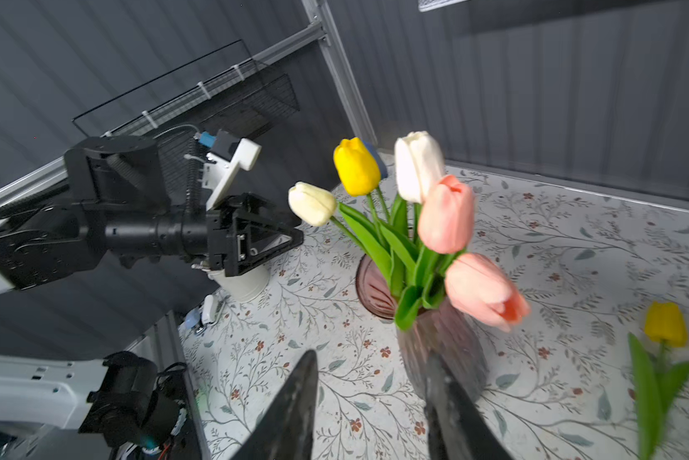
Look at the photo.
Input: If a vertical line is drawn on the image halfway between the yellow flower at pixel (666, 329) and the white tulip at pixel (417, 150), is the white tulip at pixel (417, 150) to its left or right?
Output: left
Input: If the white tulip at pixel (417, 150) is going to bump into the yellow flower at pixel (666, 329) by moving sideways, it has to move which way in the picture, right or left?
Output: right
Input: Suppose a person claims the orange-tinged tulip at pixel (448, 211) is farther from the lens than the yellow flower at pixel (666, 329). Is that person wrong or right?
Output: wrong
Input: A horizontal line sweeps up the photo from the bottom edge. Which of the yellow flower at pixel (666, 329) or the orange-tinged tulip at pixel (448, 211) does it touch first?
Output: the yellow flower
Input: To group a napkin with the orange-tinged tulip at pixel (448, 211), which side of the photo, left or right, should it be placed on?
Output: right
